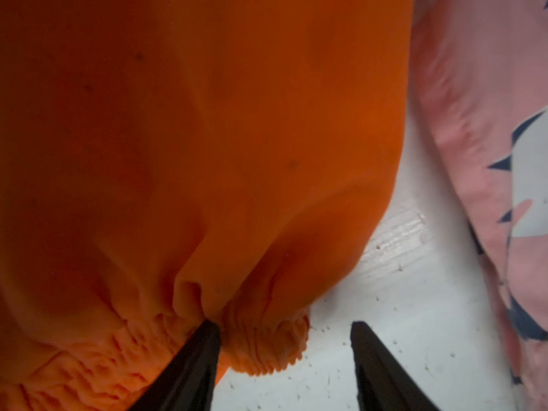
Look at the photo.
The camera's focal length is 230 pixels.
What's the camera depth reading for point <58, 135>?
(a) 9.1 centimetres
(b) 38.7 centimetres
(c) 14.7 centimetres
(d) 23.8 centimetres
Answer:
(a) 9.1 centimetres
What's the distance between point <24, 53> and point <133, 326>?
(a) 10.2 centimetres
(b) 19.7 centimetres
Answer:
(a) 10.2 centimetres
Give me the depth of point <427, 282>.
(a) 6.5 centimetres
(b) 24.1 centimetres
(c) 10.1 centimetres
(d) 15.6 centimetres
Answer:
(c) 10.1 centimetres
What's the z-distance of point <105, 38> from the camera?
(a) 8.5 centimetres
(b) 4.1 centimetres
Answer:
(a) 8.5 centimetres
What's the camera's distance to point <422, 238>?
(a) 5.4 centimetres
(b) 9.6 centimetres
(c) 17.3 centimetres
Answer:
(b) 9.6 centimetres
At what distance from the camera does point <133, 326> appear?
(a) 18.3 centimetres
(b) 10.1 centimetres
Answer:
(b) 10.1 centimetres
Are the camera and point <481, 253> separated by more than 4 centimetres?
(a) No
(b) Yes
Answer:
(b) Yes
What's the depth to point <24, 53>?
(a) 12.6 centimetres
(b) 8.4 centimetres
(c) 5.6 centimetres
(d) 3.8 centimetres
Answer:
(b) 8.4 centimetres
